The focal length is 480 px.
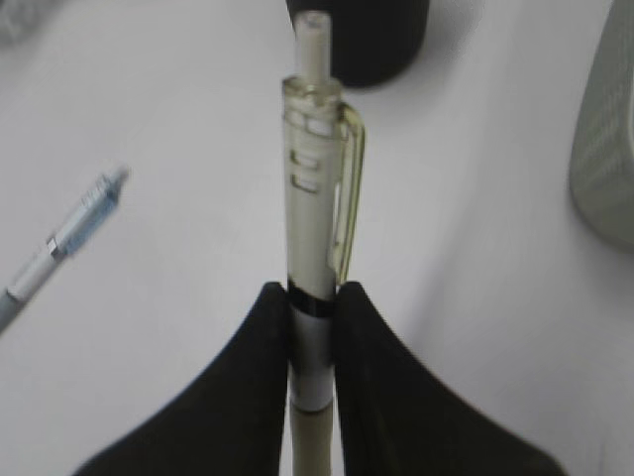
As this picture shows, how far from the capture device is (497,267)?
258 millimetres

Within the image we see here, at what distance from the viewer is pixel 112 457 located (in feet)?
0.189

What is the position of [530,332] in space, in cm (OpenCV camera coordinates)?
(10.8, 5.8, 25.1)

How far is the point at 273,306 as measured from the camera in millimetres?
102

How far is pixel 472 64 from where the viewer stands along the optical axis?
27.5cm

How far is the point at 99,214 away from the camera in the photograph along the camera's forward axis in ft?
0.940

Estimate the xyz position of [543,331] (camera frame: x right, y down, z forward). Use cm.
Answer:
(11.5, 5.7, 25.0)

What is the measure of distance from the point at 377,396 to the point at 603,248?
0.228 m

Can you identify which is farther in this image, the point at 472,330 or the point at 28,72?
the point at 28,72

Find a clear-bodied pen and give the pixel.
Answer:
[314,238]

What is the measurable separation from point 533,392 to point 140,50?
0.963 feet

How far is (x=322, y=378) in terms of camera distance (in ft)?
0.405

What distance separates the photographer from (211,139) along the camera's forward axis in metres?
0.286

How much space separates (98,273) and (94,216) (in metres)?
0.033

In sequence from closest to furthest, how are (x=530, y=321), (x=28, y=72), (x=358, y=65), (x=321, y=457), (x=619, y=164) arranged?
(x=321, y=457)
(x=619, y=164)
(x=530, y=321)
(x=358, y=65)
(x=28, y=72)

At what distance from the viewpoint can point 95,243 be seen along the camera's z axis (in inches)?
11.20

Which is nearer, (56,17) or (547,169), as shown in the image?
(547,169)

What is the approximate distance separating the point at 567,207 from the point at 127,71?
0.265m
